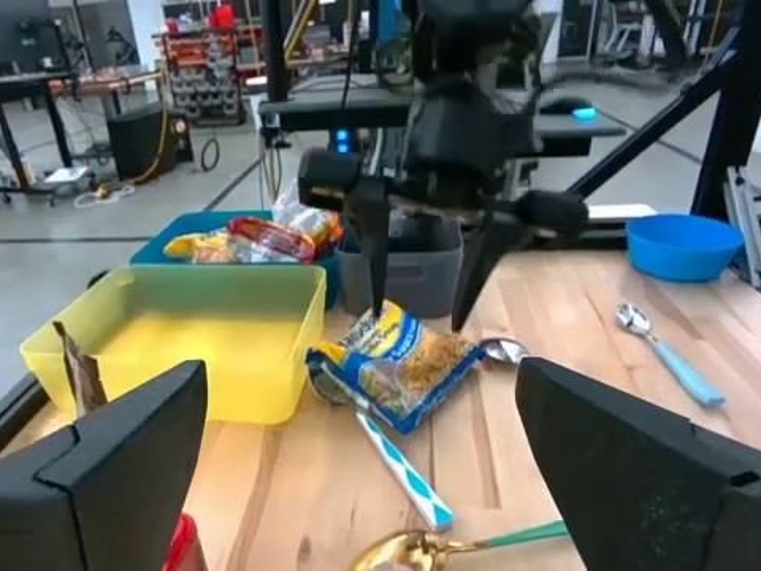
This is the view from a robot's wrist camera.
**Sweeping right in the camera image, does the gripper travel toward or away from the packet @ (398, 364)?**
toward

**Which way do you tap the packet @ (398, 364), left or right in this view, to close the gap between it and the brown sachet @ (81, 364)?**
left

